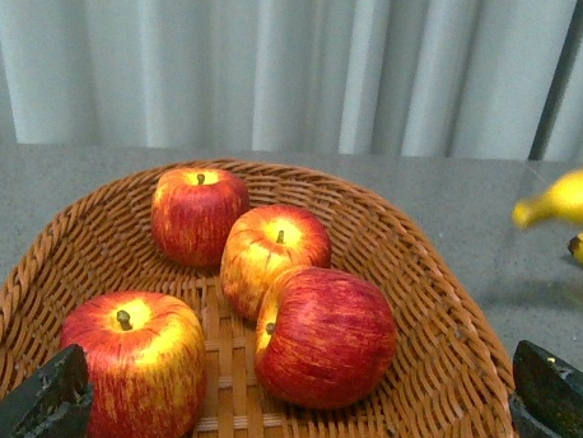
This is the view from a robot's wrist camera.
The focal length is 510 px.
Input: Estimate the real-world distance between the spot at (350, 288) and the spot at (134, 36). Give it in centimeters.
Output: 46.4 centimeters
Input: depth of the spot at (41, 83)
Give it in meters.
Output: 0.588 meters
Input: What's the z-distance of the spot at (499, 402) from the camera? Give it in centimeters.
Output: 20.6 centimeters
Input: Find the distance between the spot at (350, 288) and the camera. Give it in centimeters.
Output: 24.4 centimeters
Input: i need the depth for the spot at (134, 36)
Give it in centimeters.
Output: 58.0 centimeters
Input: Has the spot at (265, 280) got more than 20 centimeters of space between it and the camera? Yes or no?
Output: yes
